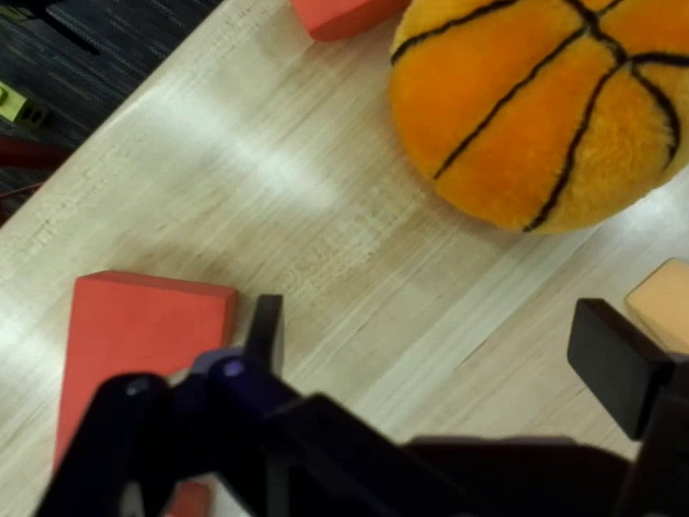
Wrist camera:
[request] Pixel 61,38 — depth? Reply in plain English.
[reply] Estimated at 119.0 cm.
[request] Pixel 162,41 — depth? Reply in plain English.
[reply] Estimated at 120.0 cm.
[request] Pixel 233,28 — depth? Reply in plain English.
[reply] Estimated at 27.8 cm.
